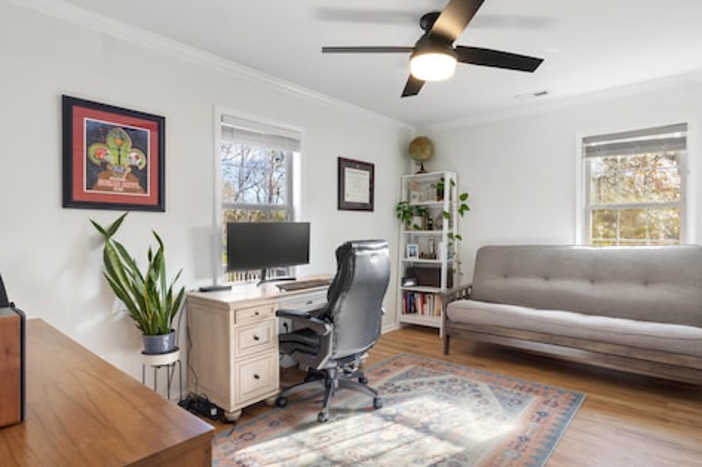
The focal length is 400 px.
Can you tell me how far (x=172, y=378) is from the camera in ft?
8.78

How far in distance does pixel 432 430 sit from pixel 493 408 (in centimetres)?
52

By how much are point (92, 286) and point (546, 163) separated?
393cm

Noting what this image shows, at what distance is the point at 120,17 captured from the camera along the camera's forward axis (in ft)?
7.64

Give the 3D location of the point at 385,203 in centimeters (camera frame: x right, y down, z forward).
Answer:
(39, -33, 448)

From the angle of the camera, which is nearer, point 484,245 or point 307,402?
point 307,402

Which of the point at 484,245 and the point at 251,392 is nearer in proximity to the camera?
the point at 251,392

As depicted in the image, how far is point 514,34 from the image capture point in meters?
2.49

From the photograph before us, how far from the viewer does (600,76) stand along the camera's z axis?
10.4 ft

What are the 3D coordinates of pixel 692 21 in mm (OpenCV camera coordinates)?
(2054, -1274, 2333)

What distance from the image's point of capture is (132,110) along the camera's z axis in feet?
8.11

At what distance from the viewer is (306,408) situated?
2.56m

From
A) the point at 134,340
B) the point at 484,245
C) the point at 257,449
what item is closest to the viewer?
the point at 257,449

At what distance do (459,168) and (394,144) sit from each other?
80 cm

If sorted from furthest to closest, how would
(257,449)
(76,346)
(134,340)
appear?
(134,340) → (257,449) → (76,346)

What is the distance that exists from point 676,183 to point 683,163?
6.5 inches

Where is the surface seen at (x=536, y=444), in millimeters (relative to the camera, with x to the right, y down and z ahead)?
(1009, 1145, 2118)

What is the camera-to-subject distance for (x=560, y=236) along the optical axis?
3812 mm

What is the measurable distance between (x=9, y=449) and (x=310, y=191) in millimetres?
2984

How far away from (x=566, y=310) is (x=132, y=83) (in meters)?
3.72

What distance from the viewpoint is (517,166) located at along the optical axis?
4.10 metres

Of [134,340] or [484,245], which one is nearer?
[134,340]

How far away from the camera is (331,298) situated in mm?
2344
